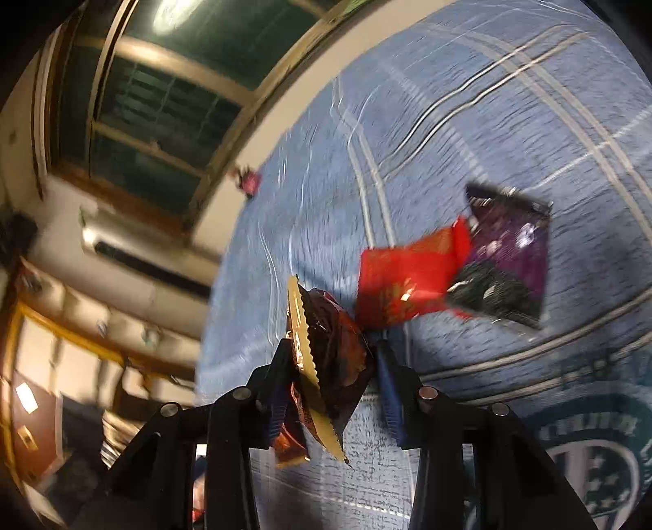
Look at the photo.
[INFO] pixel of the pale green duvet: not found
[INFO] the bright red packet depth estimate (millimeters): 120
